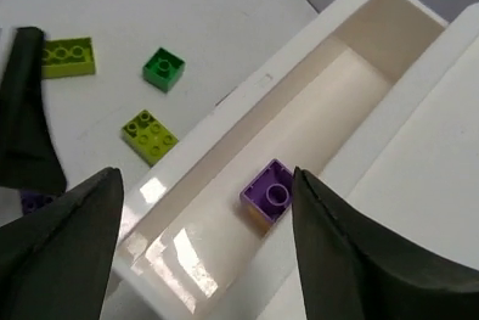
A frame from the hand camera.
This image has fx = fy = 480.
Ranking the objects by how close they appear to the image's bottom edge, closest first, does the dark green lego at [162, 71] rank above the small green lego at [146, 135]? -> no
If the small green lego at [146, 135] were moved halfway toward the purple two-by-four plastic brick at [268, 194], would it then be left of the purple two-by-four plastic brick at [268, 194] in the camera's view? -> yes
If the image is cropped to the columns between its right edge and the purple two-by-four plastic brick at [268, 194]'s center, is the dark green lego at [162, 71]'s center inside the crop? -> no
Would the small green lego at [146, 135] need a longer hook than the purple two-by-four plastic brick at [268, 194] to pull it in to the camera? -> yes
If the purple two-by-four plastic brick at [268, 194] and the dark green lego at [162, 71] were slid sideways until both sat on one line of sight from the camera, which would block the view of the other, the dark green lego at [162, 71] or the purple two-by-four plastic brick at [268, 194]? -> the purple two-by-four plastic brick
